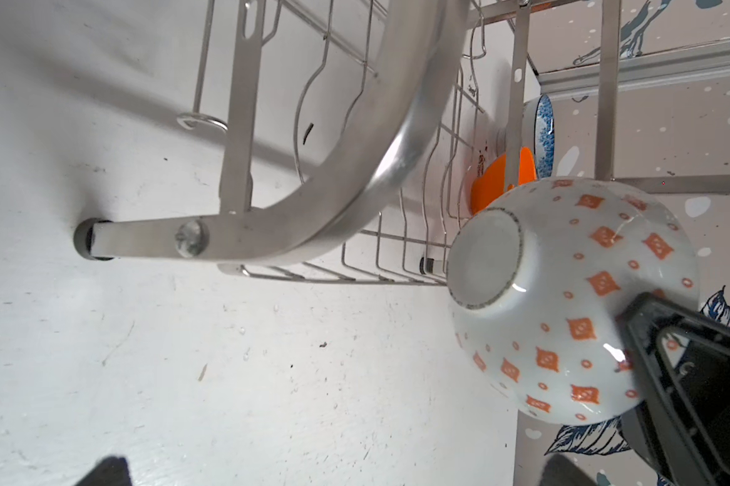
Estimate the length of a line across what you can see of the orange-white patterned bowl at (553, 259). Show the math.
True size ≈ 10.2 cm
Edge pixels: (505, 391), (627, 186)
Apparent size = √((627 − 505)² + (391 − 186)²) = 239 px
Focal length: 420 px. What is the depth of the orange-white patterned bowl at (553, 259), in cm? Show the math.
Distance = focal length × true size / apparent size = 420 × 10.2 / 239 = 17.9 cm
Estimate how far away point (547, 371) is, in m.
0.177
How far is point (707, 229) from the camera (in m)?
0.665
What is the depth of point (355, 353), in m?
0.326
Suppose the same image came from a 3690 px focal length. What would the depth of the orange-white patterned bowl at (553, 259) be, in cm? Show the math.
Distance = focal length × true size / apparent size = 3690 × 10.2 / 239 = 157.5 cm
